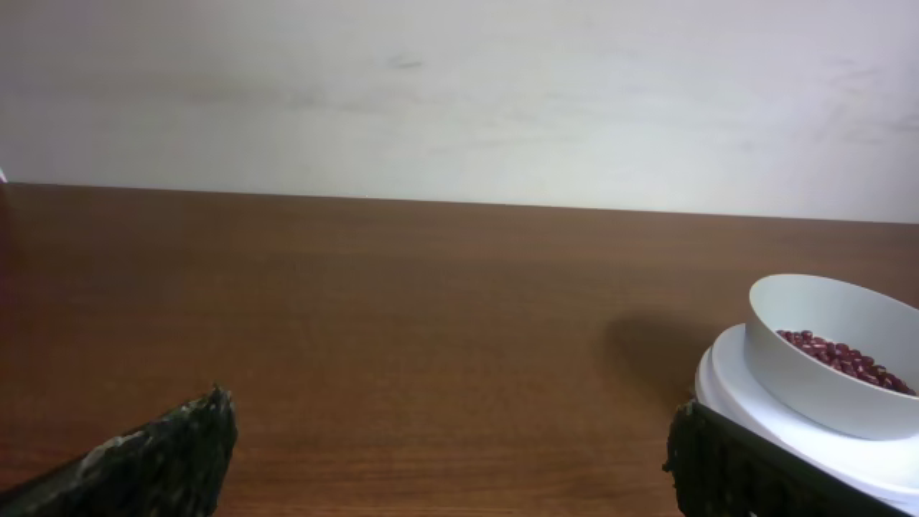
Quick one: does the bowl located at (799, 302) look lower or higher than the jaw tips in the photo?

Higher

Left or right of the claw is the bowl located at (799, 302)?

Right

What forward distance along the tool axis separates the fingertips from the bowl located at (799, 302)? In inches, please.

8.3in

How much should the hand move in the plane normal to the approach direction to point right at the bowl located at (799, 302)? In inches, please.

Right by 9.5in; down by 3.9in

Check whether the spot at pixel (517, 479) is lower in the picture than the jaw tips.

Yes

